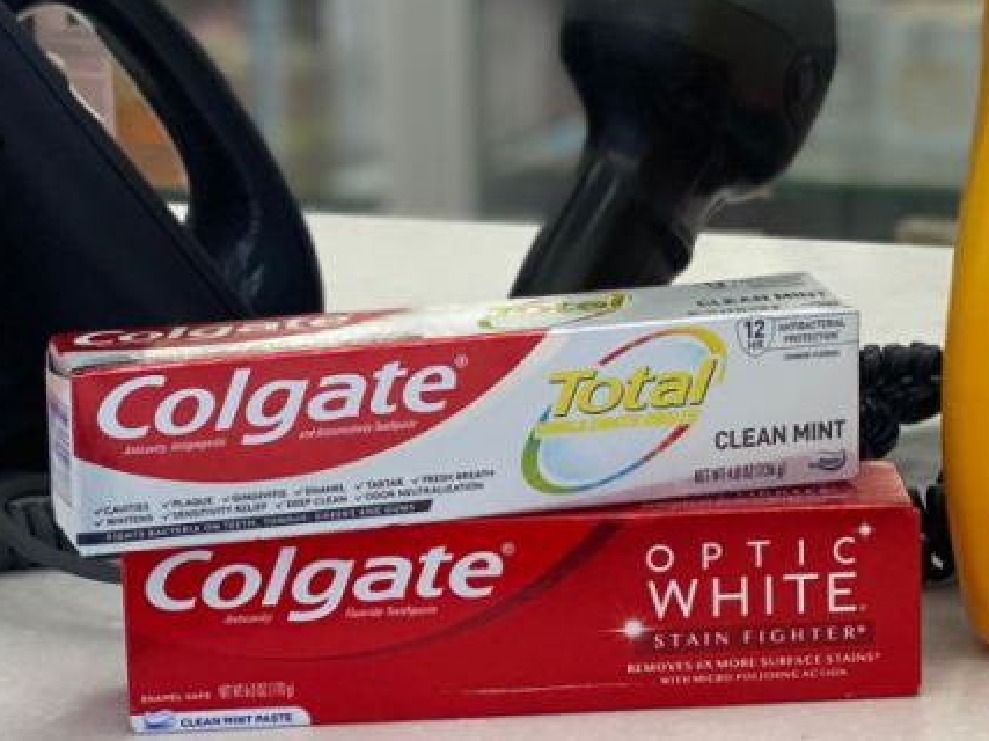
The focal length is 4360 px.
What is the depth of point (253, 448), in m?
1.081
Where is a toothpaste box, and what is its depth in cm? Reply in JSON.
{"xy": [448, 413], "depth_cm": 108.7}
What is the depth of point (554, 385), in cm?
109.3
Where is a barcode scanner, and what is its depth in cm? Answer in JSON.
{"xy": [677, 103], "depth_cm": 127.4}
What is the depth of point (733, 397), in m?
1.101
